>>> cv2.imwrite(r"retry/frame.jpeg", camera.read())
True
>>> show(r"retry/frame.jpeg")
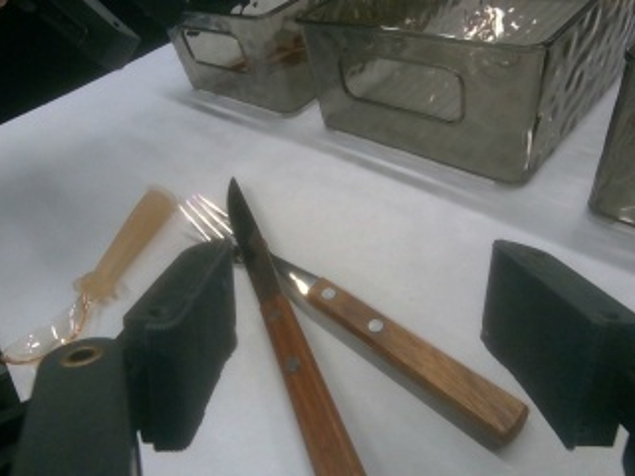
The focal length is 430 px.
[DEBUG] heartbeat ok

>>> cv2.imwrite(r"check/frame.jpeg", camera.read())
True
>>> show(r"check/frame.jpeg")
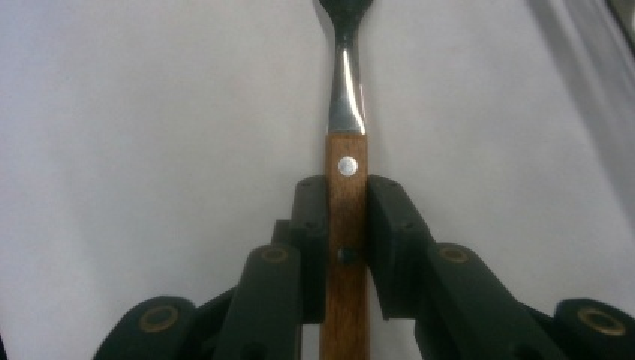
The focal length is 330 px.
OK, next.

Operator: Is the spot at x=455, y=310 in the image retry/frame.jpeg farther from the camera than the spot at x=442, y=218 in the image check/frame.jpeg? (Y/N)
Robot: Y
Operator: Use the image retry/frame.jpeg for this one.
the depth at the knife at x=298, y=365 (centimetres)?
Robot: 16.9 cm
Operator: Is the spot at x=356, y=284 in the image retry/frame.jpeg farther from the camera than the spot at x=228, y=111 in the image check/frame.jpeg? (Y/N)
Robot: Y
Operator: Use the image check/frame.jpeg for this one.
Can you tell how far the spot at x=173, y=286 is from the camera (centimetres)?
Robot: 11.4 cm
